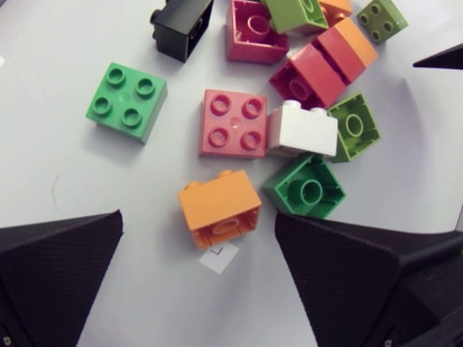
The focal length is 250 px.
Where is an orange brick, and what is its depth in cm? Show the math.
Location: (220, 200)
Endpoints: (186, 219), (257, 194)
Size in the image = √((257 - 186)² + (219 - 194)²) = 75 px
Actual size ≈ 3.1 cm
Distance = focal length × actual size / size in the image = 250 × 3.1 / 75 = 10.3 cm
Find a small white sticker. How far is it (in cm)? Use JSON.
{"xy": [220, 254], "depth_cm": 13.3}
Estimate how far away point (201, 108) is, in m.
0.140
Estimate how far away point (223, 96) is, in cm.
11.9
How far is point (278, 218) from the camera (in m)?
0.109
